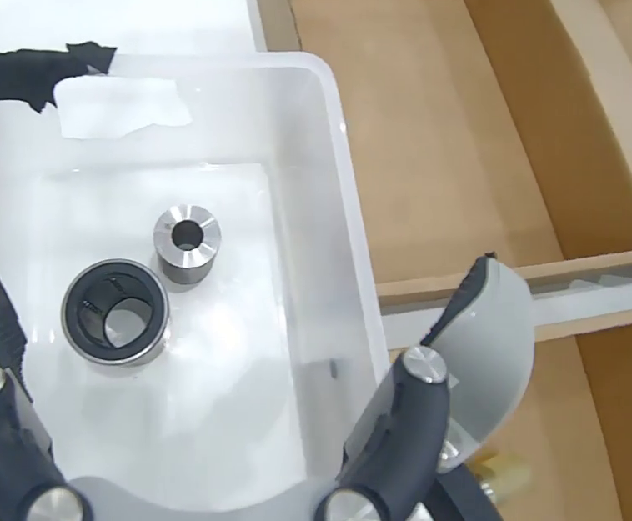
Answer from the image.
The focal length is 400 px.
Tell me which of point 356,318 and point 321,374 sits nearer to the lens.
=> Point 356,318 is closest.
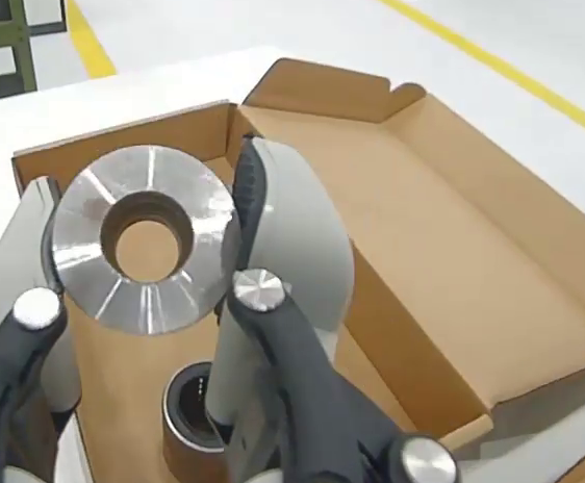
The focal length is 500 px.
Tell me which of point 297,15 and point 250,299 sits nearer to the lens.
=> Point 250,299 is closest.
